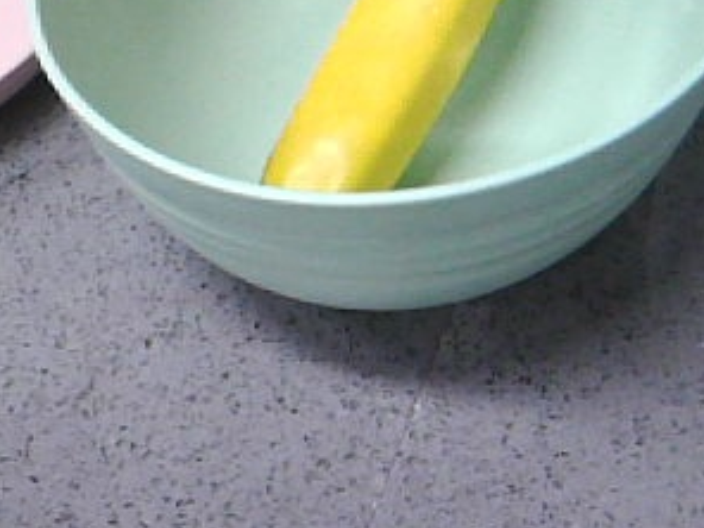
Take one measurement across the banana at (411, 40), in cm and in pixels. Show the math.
Actual size: about 3.9 cm
Edges: (351, 9), (467, 70)
Size in the image = sqrt((467 - 351)^2 + (70 - 9)^2) = 131 px
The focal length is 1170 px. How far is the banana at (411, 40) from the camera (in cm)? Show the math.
Depth = focal length * actual size / size in the image = 1170 * 3.9 / 131 = 34.8 cm
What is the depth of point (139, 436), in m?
0.351
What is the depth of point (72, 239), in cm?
39.3
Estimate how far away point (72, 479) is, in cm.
34.6
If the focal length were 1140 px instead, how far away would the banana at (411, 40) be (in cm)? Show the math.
Depth = focal length * actual size / size in the image = 1140 * 3.9 / 131 = 33.9 cm
